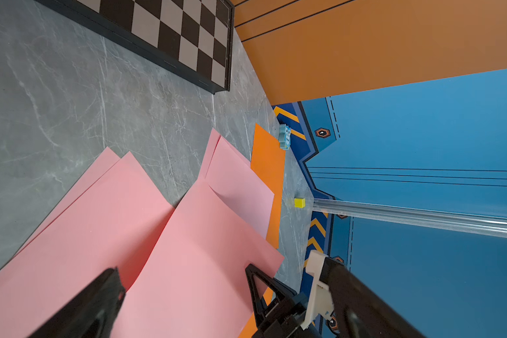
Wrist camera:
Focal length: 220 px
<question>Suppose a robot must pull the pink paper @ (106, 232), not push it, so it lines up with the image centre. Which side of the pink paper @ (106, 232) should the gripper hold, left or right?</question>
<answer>right</answer>
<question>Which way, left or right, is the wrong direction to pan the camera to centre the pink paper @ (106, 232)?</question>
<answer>right</answer>
